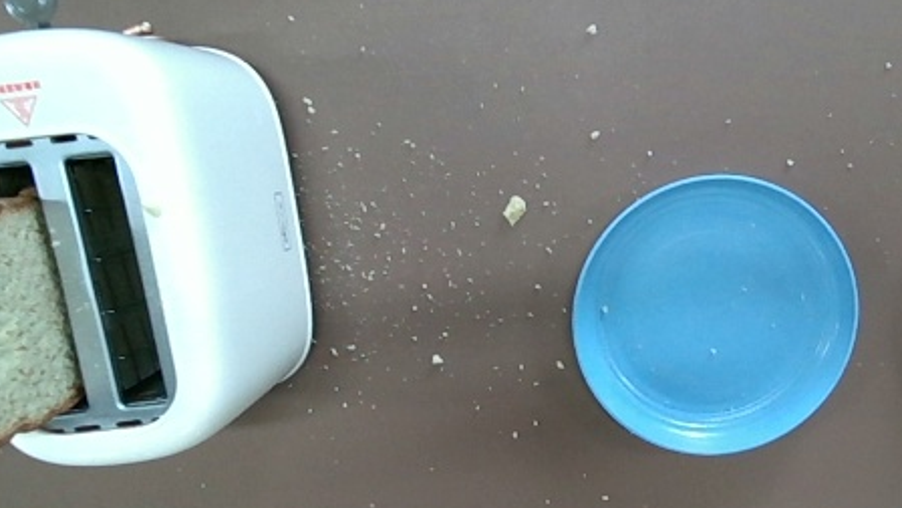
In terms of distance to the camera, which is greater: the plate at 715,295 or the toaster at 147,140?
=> The plate
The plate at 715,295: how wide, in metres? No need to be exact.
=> 0.20 metres
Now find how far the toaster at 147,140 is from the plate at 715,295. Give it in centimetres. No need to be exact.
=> 36 centimetres
